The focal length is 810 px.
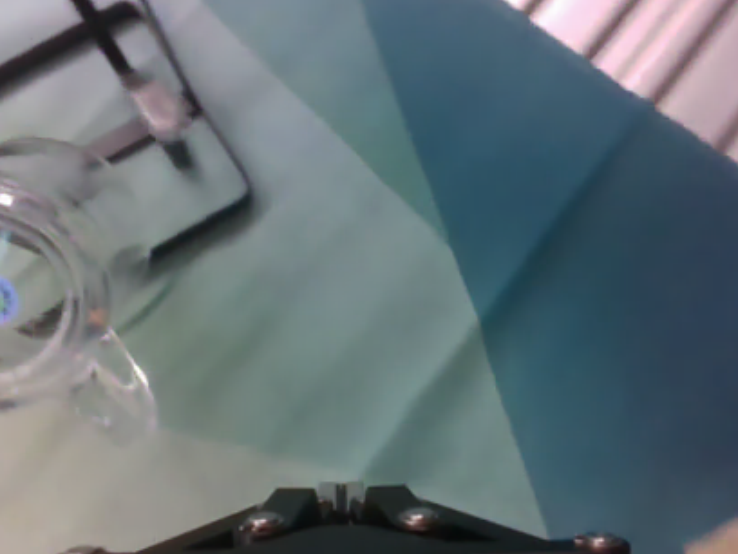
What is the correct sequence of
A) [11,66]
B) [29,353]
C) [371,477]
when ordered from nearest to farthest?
[29,353], [371,477], [11,66]

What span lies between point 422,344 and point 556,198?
100mm

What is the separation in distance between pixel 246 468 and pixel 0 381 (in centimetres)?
14.6

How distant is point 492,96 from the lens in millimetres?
417

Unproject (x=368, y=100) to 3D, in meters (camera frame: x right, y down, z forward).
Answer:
(0.000, -0.090, 0.415)

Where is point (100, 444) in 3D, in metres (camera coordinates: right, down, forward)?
(-0.123, 0.077, 0.374)

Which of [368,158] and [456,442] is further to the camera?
[368,158]

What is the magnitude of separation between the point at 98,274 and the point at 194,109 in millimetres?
173

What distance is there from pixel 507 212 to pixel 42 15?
0.851ft

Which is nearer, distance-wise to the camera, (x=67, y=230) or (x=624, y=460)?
(x=67, y=230)

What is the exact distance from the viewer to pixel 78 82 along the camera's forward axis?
0.41 metres

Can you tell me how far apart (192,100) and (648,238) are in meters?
0.23

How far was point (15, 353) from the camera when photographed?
25.1 centimetres

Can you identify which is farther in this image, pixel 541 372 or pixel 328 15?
pixel 328 15

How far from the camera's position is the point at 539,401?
1.256ft

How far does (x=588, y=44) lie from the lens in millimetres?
425

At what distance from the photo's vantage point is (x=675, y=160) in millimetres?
412

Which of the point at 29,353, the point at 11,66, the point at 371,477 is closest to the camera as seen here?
the point at 29,353

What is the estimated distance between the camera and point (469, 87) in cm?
41.8

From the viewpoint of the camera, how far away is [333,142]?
41.0 cm

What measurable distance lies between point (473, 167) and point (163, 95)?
7.42 inches

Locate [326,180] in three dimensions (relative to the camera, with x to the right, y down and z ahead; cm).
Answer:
(-2.1, -4.8, 40.5)

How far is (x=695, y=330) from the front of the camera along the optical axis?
392 millimetres
